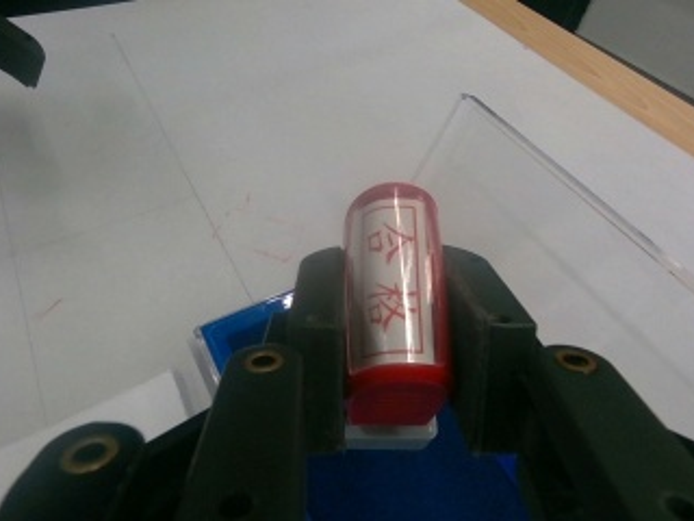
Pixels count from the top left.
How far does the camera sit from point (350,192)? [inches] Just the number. 10.6
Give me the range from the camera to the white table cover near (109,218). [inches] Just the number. 9.7
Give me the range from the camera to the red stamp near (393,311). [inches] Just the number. 3.5
